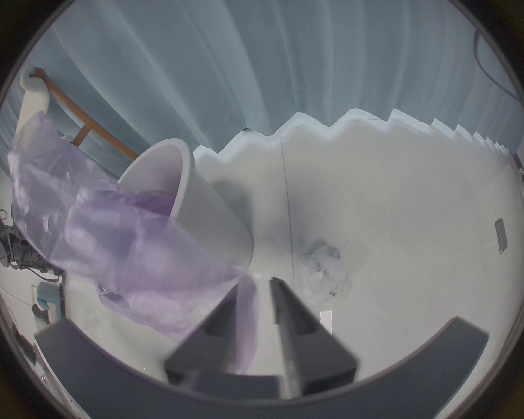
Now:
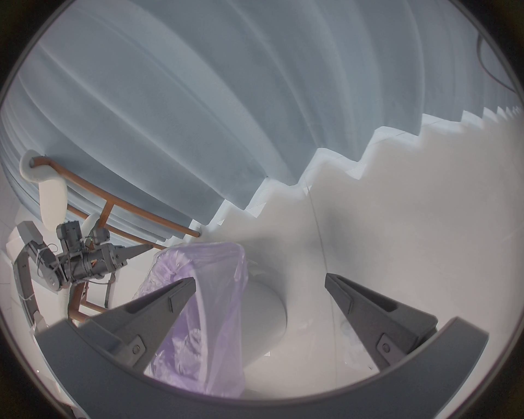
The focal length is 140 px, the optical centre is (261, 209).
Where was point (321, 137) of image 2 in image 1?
[302, 101]
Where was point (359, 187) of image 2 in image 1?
[326, 146]
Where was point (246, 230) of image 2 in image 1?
[216, 174]
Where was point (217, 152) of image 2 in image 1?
[207, 89]
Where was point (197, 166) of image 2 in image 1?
[186, 97]
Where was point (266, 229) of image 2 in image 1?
[237, 172]
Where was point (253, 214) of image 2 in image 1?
[225, 161]
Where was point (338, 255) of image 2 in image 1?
[300, 196]
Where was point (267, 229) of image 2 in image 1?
[238, 173]
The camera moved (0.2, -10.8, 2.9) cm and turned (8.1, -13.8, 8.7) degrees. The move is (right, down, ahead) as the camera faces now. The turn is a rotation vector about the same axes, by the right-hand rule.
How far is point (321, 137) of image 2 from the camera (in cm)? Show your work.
Match in image 1: (302, 101)
Lens distortion: too large to triangulate
Depth by eye: about 35.3 cm
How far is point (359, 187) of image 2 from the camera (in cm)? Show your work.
Match in image 1: (326, 146)
Lens distortion: too large to triangulate
Depth by eye: about 29.7 cm
